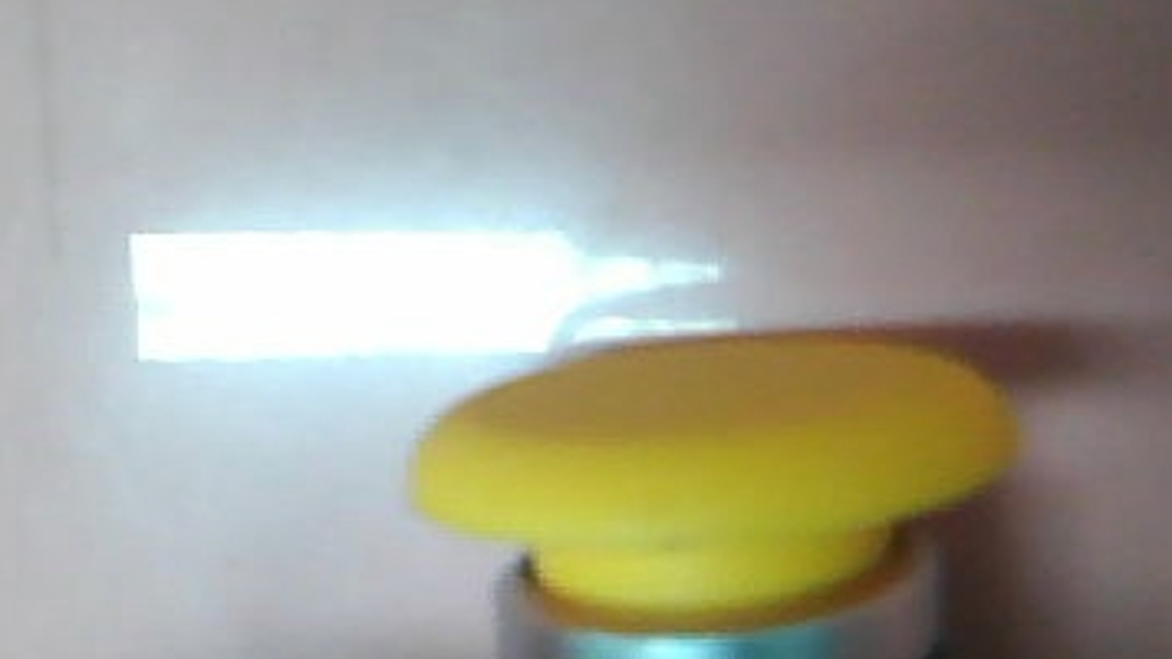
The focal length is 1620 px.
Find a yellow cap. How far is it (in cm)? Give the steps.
Pixel: (689, 479)
Edges: (425, 512), (1011, 446)
Size in the image = √((1011 − 425)² + (512 − 446)²) = 590 px
Physical size ≈ 3.6 cm
Depth = focal length × physical size / size in the image = 1620 × 3.6 / 590 = 9.9 cm
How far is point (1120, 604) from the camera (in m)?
0.127
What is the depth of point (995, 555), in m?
0.127
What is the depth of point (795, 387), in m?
0.101
